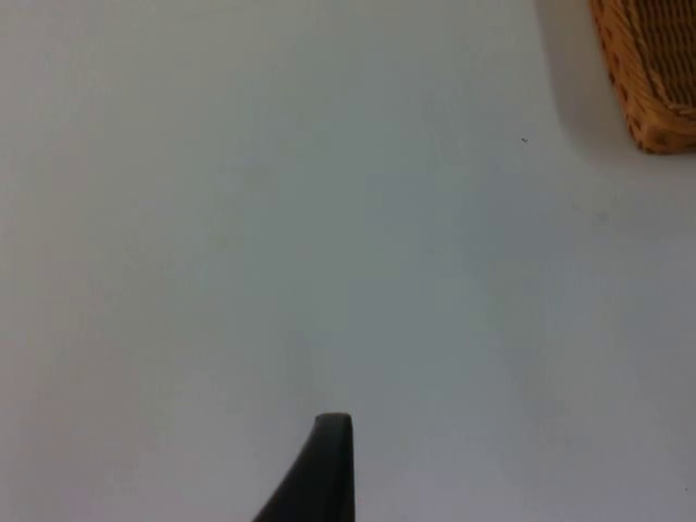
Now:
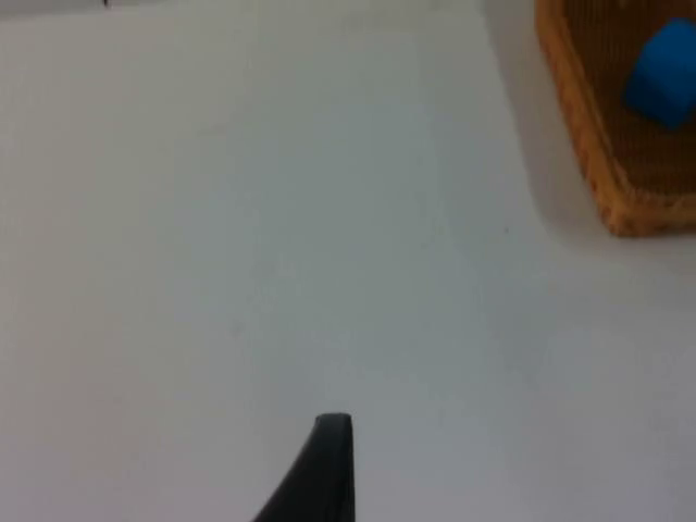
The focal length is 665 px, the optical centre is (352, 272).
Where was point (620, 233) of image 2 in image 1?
[649, 149]
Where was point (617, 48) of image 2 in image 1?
out of view
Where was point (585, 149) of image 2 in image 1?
[617, 52]
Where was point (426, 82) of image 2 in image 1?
out of view
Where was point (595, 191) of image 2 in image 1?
[625, 102]
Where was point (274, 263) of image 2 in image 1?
[267, 177]
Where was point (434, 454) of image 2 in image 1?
[436, 387]
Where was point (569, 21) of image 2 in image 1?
out of view
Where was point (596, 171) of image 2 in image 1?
[629, 78]
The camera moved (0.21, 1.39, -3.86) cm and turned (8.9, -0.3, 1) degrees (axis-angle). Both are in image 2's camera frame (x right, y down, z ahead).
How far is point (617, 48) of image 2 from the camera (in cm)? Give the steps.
Same point in image 1: out of view, so can't triangulate
Depth ≈ 58.7 cm
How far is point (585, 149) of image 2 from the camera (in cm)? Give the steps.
Same point in image 1: (617, 52)
Lens distortion: small
Without the rotation = (617, 52) rotated by (-8.9, 0.3, -1) degrees = (608, 157)
Disparity in x = 608 − 585 = 23 px
Pixels from centre = 608 − 352 = 256 px
Depth = (focal length × move right − pixels from centre × move ahead) ÷ disparity = (665 × 0.21 − 256 × (-3.86)) ÷ 23 = (139.65 − (-988.16)) ÷ 23 = 1127.81 ÷ 23 = 49.0 cm
